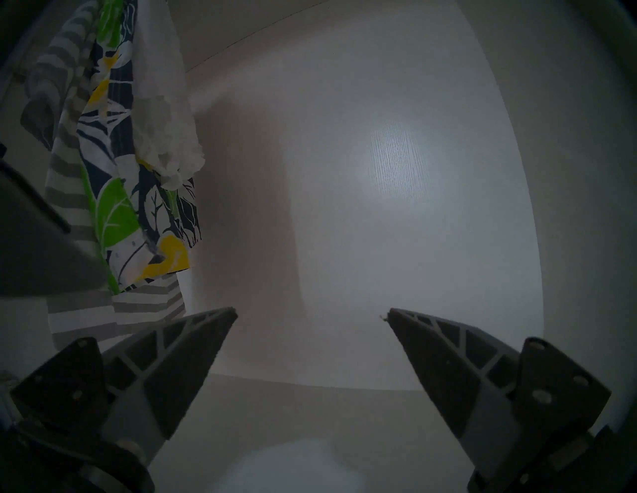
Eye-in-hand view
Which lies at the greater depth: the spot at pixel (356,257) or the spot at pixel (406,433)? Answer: The spot at pixel (356,257).
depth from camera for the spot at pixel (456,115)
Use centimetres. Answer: 42.4 centimetres.
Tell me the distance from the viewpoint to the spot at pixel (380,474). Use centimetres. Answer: 25.5 centimetres.
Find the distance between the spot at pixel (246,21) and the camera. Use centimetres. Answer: 54.7 centimetres.
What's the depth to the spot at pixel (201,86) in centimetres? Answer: 66.3 centimetres.
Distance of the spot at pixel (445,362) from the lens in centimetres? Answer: 7.2 centimetres.
